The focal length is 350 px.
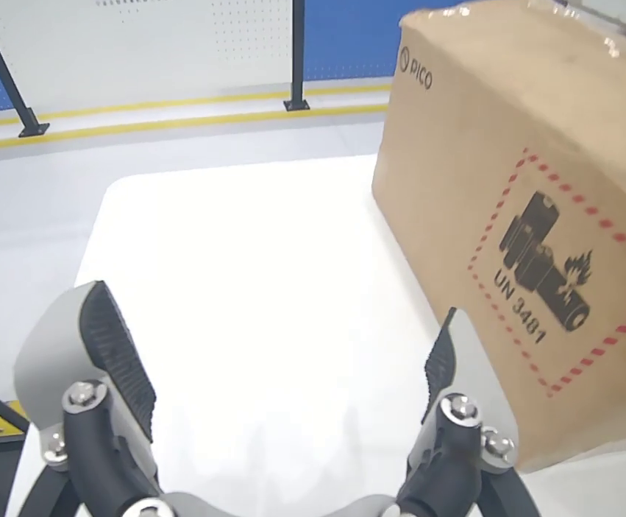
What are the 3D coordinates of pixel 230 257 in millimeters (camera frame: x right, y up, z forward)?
(-78, 1, 334)

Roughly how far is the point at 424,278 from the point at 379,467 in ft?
0.509

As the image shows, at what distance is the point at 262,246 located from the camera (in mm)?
349

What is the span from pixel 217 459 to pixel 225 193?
0.291 metres

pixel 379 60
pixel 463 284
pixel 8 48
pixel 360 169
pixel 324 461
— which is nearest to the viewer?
pixel 324 461

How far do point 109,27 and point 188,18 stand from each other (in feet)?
1.246

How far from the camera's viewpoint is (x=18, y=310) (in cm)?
99.1

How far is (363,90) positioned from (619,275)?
233.6 cm

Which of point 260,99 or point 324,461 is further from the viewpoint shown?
point 260,99

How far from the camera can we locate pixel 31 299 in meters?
1.023

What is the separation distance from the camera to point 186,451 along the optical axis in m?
0.203

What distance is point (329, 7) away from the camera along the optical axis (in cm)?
186.5

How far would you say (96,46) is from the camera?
168.0cm

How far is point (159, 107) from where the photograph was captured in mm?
1955

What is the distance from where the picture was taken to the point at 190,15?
1.724 metres

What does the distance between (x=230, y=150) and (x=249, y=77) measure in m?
0.527

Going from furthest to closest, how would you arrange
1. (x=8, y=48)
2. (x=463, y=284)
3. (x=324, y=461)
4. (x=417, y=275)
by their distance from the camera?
1. (x=8, y=48)
2. (x=417, y=275)
3. (x=463, y=284)
4. (x=324, y=461)

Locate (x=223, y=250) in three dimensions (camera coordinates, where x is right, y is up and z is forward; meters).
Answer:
(-0.087, 0.008, 0.341)

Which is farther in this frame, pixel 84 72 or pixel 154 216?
pixel 84 72

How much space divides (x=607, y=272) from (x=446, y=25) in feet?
0.711

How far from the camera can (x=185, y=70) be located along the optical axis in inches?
73.92

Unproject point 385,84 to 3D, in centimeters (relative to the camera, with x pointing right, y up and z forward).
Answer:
(41.9, 102.4, 221.6)

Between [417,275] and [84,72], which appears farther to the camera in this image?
[84,72]
